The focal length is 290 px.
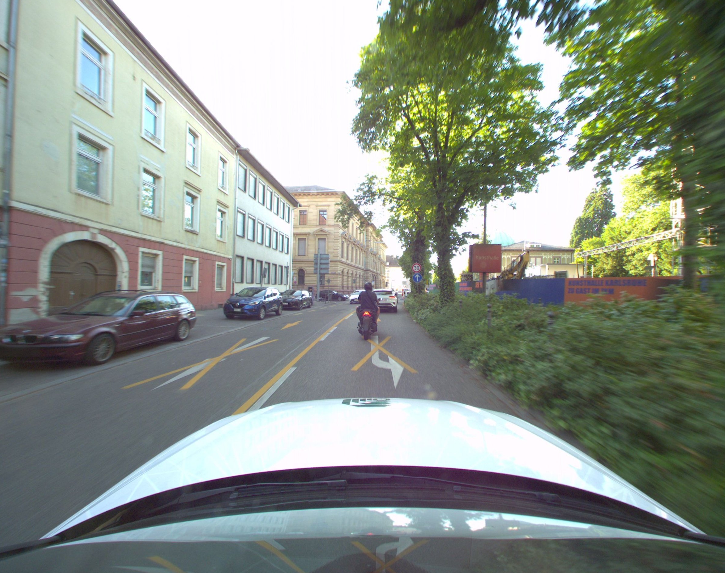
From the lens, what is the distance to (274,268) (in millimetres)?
29644

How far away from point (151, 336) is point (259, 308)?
6.95 metres

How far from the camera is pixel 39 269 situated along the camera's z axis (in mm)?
8599

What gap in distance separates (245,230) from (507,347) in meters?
21.8

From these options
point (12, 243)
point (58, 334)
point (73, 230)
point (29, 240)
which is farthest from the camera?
point (73, 230)

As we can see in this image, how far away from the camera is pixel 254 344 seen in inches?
326

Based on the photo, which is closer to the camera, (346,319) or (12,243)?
(12,243)

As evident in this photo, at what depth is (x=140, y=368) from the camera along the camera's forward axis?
5851 millimetres

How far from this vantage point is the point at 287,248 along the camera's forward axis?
33605 mm

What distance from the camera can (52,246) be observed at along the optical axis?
8976mm

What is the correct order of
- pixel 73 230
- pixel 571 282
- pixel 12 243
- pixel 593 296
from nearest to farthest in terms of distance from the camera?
pixel 593 296 < pixel 12 243 < pixel 73 230 < pixel 571 282

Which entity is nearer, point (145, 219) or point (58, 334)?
point (58, 334)

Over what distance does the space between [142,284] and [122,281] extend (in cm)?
155

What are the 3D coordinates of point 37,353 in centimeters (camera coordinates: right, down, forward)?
(-586, 119, 532)

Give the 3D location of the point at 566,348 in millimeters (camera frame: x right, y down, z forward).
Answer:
(2594, 772, 3738)

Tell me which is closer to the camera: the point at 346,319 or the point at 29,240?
the point at 29,240

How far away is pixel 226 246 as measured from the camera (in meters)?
20.1

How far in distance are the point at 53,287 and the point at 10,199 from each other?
107 inches

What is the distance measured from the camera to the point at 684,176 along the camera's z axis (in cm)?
228

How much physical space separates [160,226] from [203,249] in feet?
12.1

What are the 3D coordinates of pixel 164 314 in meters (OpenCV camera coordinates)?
(-5.29, 0.73, 7.89)

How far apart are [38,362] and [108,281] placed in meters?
6.39

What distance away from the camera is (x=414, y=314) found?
1341 cm
